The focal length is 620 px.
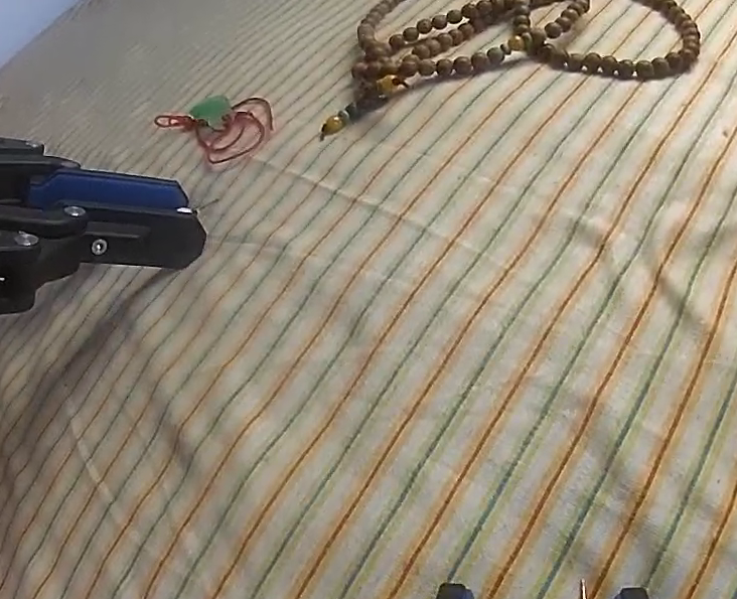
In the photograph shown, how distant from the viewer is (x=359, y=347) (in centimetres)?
16.1

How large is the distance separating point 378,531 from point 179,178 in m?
0.166

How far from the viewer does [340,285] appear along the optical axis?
0.175 metres

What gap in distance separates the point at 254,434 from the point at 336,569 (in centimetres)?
4.3

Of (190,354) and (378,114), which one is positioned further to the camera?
(378,114)

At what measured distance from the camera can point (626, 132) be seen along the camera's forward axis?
18.1 centimetres

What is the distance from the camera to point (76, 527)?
0.160m

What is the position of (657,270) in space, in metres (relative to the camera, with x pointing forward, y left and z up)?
(0.147, -0.073, 0.010)

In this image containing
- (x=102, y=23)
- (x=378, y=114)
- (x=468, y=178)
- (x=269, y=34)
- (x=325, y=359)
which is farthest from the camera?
(x=102, y=23)

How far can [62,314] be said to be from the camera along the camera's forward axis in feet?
0.710

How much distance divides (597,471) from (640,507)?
0.012 m

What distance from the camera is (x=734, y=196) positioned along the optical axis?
0.155 meters

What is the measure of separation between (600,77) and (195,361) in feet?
0.538

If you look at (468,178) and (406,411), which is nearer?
(406,411)

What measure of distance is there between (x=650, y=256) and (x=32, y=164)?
0.687 feet

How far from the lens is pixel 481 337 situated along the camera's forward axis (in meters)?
0.151

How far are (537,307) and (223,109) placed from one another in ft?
0.560

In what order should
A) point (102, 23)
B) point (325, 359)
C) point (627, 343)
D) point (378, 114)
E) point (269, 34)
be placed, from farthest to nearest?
point (102, 23)
point (269, 34)
point (378, 114)
point (325, 359)
point (627, 343)

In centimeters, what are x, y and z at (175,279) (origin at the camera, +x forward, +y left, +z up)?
(20.2, 6.5, 0.9)

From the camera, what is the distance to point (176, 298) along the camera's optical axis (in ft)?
0.643

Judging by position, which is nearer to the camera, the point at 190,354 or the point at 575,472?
the point at 575,472

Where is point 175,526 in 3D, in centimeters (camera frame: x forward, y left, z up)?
(14.8, 5.2, -5.5)

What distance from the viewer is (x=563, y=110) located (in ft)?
0.640
